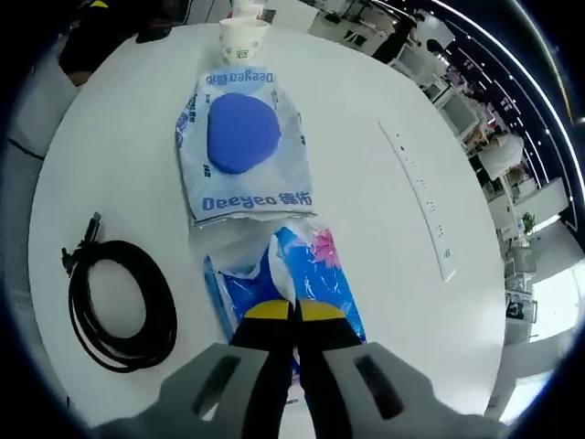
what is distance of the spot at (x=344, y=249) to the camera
Roughly 17.8 cm
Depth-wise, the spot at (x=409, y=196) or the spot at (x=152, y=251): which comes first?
The spot at (x=152, y=251)
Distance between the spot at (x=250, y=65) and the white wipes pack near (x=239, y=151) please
Roughly 18.1 cm
